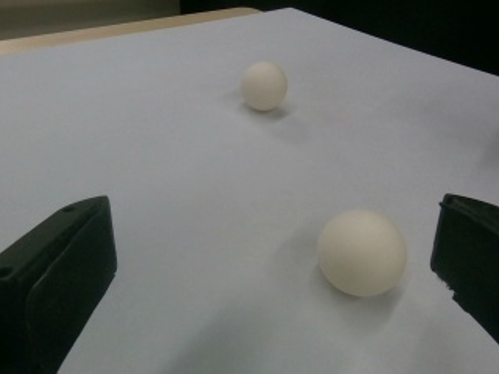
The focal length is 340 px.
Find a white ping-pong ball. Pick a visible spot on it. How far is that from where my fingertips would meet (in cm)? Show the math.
Where the fingertips would meet: pixel (269, 206), depth: about 11.2 cm
White ping-pong ball: pixel (360, 245), depth: about 14.4 cm
Forward = object depth - fingertip depth = 14.4 - 11.2 = 3.2 cm
Right of the fingertips: about 4.2 cm
Down from the fingertips: about 1.9 cm
Distance = sqrt(forward^2 + right^2 + down^2) = sqrt(3.2^2 + 4.2^2 + 1.9^2) = 5.6 cm
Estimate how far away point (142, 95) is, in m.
0.29
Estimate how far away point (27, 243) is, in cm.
5.6
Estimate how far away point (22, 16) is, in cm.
121.0
